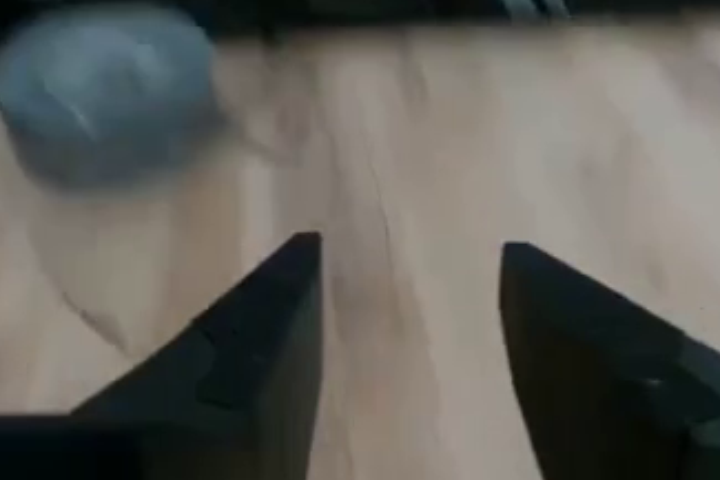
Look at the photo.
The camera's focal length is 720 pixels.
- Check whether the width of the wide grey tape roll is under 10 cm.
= no
